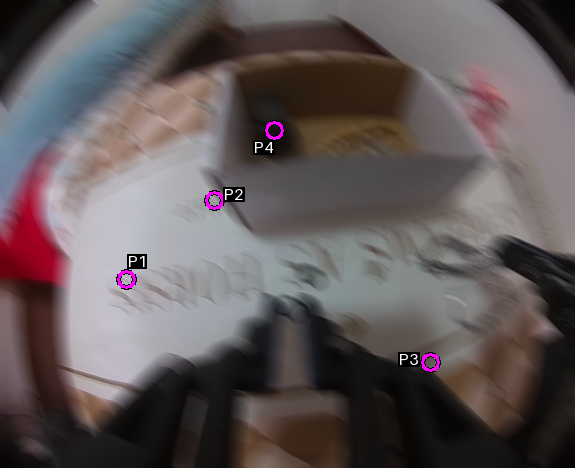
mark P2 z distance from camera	6.9 inches
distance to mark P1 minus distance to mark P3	1.4 inches
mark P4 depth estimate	5.1 inches
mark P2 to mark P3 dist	8.5 inches
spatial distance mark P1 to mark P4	7.0 inches
